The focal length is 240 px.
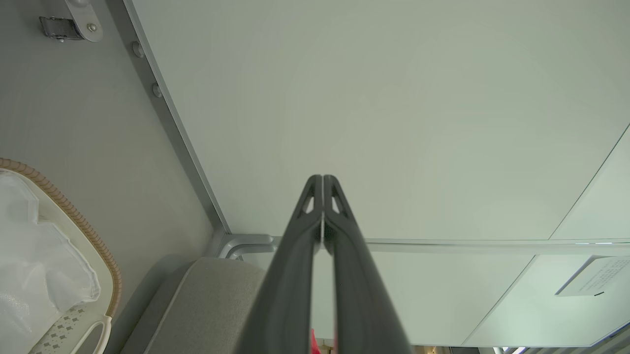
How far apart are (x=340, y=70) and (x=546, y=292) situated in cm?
116.1

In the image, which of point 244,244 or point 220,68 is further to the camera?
point 244,244

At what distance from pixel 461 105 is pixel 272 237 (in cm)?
71.4

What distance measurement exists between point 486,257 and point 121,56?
4.046 ft

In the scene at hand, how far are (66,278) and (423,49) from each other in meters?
0.735

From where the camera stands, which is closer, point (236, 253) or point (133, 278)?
point (133, 278)

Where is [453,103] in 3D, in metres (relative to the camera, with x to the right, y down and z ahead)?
(0.310, -0.147, 0.534)

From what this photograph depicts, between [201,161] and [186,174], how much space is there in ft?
0.350

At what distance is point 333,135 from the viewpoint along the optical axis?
61.9 centimetres

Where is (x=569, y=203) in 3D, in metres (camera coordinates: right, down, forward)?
(0.738, 0.104, 0.661)

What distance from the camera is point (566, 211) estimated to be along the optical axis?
680mm

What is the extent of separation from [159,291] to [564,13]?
107.8 cm

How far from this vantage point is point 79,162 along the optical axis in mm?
446

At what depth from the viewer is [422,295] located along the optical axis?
3.300ft

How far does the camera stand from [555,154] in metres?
0.573

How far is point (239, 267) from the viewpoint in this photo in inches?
25.90

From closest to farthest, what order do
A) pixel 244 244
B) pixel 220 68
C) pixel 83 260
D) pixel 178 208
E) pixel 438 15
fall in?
pixel 83 260 < pixel 438 15 < pixel 220 68 < pixel 178 208 < pixel 244 244

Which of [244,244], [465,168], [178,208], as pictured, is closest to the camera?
[465,168]

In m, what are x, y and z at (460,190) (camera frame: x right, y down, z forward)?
(0.412, 0.063, 0.674)

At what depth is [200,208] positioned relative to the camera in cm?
83.3

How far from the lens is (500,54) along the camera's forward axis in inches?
18.37

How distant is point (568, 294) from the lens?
0.877 meters

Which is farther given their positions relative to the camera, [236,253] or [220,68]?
[236,253]
